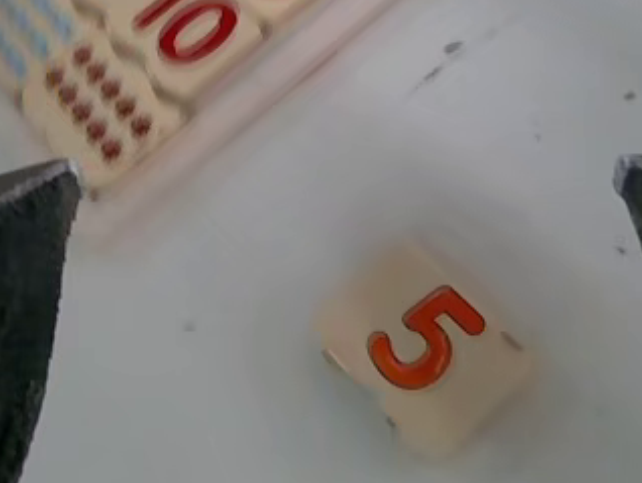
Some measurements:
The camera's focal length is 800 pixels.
Input: will need to grip the tile at 414,330, how wide is it
In inches, please.
Output: approx. 1.4 inches
